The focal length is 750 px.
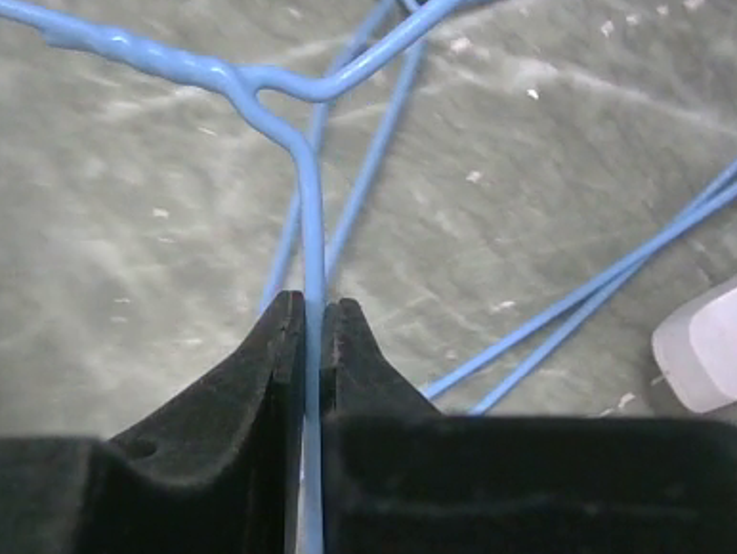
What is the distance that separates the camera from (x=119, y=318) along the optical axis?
0.29m

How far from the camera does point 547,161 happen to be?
0.873 feet

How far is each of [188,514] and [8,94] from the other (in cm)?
30.6

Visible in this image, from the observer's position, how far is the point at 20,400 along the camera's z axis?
0.30 metres

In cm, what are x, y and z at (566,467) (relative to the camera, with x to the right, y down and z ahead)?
(0.9, 0.8, 3.4)

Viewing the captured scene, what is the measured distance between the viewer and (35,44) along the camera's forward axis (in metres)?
0.30

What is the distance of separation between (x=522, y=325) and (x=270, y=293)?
92mm

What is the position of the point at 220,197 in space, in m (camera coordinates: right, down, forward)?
(-0.057, -0.031, 0.287)

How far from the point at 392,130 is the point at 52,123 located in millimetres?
140

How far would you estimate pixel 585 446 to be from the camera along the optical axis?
1.36 inches

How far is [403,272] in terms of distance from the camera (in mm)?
274

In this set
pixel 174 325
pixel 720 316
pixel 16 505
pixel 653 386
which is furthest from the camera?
pixel 174 325

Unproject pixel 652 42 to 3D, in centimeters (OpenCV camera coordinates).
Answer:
(10.0, -8.3, 26.0)

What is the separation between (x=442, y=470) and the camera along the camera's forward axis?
0.110ft

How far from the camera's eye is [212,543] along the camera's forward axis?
50 millimetres

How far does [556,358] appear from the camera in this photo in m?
0.27

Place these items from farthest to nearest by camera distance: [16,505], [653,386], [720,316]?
[653,386], [720,316], [16,505]

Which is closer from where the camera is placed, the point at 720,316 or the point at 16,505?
the point at 16,505

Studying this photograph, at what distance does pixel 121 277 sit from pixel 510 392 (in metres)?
0.15

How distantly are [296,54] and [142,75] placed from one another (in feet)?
0.21

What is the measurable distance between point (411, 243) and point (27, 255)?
0.511 feet

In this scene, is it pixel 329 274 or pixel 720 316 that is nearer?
pixel 720 316

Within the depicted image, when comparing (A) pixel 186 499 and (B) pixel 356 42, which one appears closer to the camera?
(A) pixel 186 499
